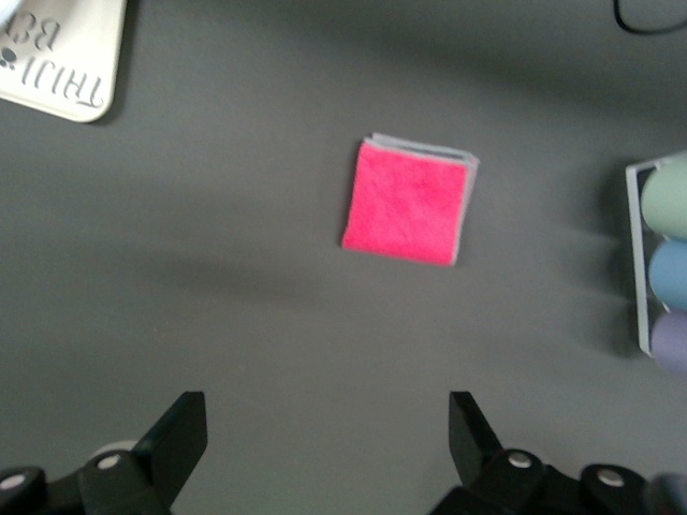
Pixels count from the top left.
Input: distance camera the pink cloth at 408,205
I need it in centimeters.
Output: approximately 42.9 centimetres
Input: Tell me the distance from the viewpoint to pixel 284,317. I need it in centimeters.
Output: approximately 48.2 centimetres
Input: distance from camera to pixel 446,335 (centimeters)?
Output: approximately 48.6 centimetres
Input: For this image, is pixel 459,190 less than 77 centimetres away from the camera? (yes/no)
Output: yes
